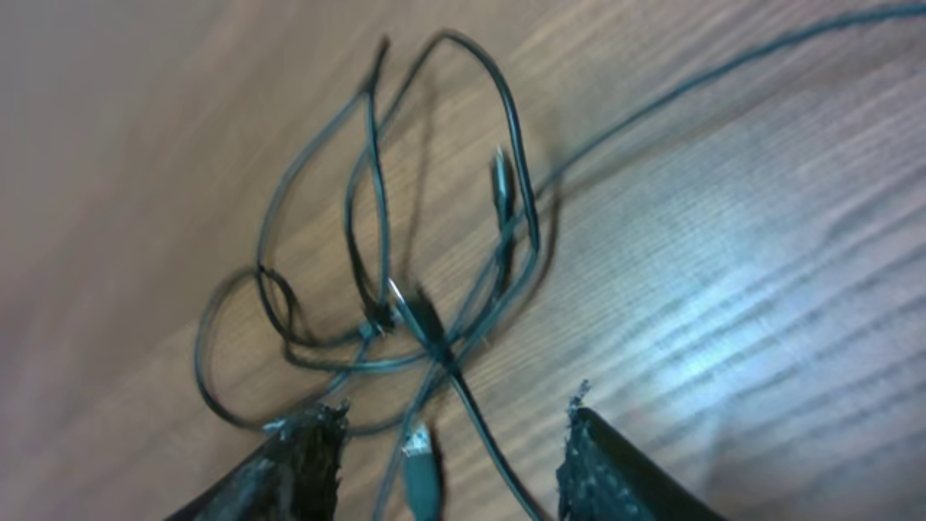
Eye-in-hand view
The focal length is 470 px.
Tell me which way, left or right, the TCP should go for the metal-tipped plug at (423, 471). left
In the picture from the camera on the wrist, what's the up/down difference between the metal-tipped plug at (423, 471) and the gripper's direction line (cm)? 10.5 down
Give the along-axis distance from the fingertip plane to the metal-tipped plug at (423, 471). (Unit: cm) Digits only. 8.1
